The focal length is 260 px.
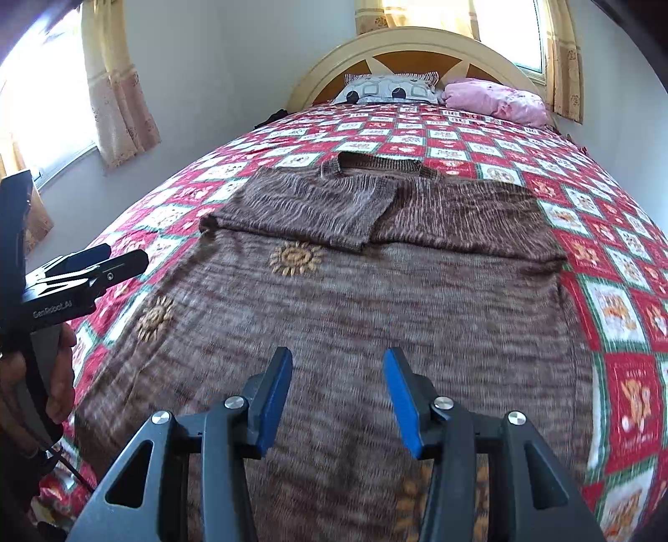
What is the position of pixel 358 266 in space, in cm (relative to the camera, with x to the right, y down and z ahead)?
(1.8, -1.8, 22.0)

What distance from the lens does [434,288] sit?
0.606 feet

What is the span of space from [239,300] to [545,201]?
0.45m

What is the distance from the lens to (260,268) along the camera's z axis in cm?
23.7

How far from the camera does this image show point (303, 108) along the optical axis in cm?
153.8

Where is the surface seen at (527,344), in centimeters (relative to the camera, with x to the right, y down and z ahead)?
(12.5, 3.8, 13.1)

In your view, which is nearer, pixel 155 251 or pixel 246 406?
pixel 246 406

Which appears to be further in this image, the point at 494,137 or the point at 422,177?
the point at 494,137

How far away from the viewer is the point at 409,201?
288 mm

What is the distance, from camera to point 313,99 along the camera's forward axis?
1469 millimetres

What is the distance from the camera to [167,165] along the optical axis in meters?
1.22

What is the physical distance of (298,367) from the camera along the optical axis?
0.516 ft

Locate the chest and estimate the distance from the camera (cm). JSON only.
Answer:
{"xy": [417, 312], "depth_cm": 17.1}

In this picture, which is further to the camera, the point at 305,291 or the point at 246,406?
the point at 305,291

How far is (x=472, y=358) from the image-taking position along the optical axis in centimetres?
13.7

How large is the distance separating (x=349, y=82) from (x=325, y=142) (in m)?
1.25

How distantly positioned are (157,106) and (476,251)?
1.81 meters

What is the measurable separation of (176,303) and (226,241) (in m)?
0.10
